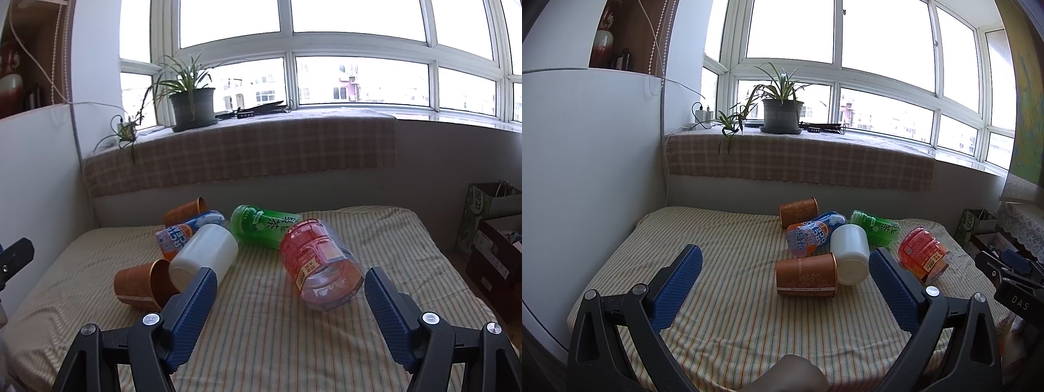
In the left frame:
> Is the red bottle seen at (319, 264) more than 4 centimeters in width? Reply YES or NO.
YES.
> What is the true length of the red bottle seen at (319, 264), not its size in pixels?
About 4.6 inches.
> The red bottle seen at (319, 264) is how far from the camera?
The red bottle seen at (319, 264) sits about 9.6 inches away.
